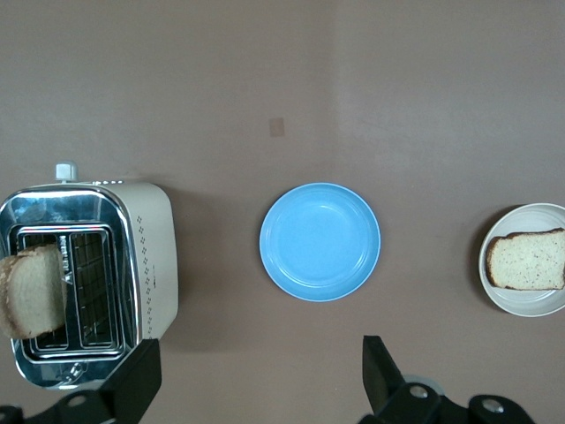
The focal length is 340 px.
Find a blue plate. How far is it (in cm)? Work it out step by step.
Pixel: (320, 234)
Opposite edges: (259, 242), (380, 242)
Span in pixels = 380 - 259 = 121 px
True span ≈ 19.7 cm
Depth = focal length * true span / span in pixels = 340 * 19.7 / 121 = 55.4 cm
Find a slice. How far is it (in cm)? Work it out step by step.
Pixel: (524, 261)
Opposite edges: (525, 232), (525, 290)
Span in pixels = 290 - 232 = 58 px
True span ≈ 9.9 cm
Depth = focal length * true span / span in pixels = 340 * 9.9 / 58 = 58.0 cm
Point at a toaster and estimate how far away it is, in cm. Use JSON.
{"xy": [110, 229], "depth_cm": 38.8}
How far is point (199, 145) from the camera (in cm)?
55.5
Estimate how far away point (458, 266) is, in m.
0.593
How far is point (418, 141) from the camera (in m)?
0.565
